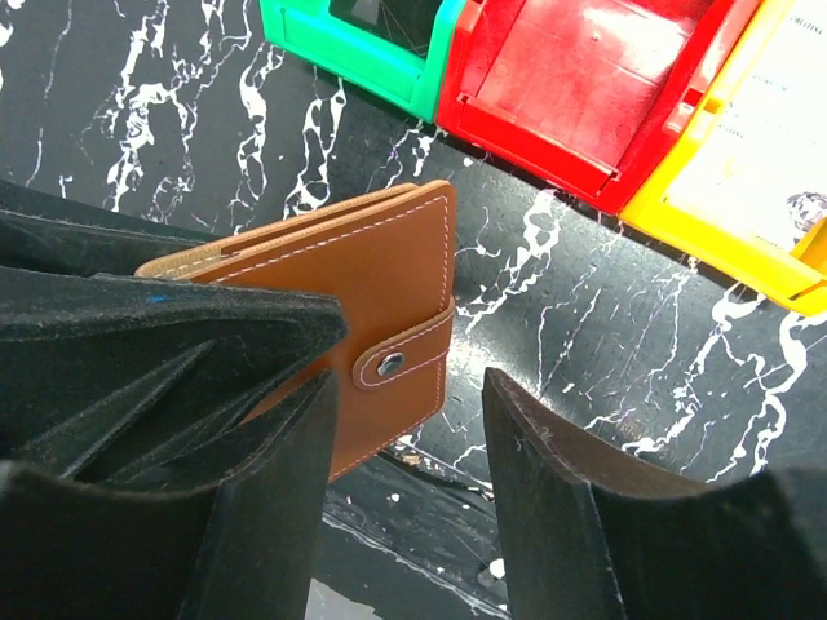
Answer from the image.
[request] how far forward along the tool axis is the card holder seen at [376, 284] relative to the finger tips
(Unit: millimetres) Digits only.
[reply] 12
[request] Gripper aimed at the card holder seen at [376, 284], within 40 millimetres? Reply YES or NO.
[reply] YES
